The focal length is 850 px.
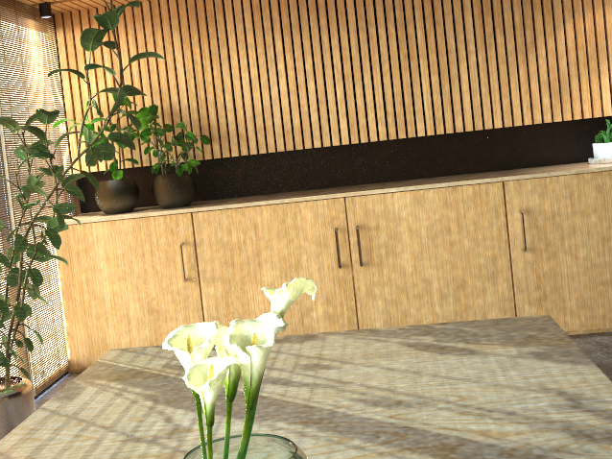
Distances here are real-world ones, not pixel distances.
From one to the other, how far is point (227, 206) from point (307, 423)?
4442mm

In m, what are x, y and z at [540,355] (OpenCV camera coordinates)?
(0.78, 0.42, 2.89)

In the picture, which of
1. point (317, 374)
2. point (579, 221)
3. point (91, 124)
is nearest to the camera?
point (317, 374)

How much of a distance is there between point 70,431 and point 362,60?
16.9ft

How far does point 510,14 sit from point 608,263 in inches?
85.0

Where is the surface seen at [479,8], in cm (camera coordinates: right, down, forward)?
(144, -184, 704)

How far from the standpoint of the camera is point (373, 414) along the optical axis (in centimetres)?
247

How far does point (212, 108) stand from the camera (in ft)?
24.0

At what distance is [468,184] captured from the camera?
21.8ft

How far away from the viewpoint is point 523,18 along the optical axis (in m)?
7.22

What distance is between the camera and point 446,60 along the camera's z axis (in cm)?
712

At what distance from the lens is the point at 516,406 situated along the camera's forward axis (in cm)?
242

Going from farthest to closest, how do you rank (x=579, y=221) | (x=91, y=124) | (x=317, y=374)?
(x=91, y=124), (x=579, y=221), (x=317, y=374)

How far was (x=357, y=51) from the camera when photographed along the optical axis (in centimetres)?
716

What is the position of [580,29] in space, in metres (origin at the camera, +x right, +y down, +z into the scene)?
(2.25, -1.64, 7.00)

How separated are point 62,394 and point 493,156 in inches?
203

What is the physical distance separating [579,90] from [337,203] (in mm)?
2345

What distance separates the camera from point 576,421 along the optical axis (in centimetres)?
226

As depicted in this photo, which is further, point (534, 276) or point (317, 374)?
point (534, 276)

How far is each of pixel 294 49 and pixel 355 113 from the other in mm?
811

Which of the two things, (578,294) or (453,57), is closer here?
(578,294)

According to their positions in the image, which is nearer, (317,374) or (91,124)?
(317,374)

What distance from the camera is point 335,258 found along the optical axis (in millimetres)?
6769
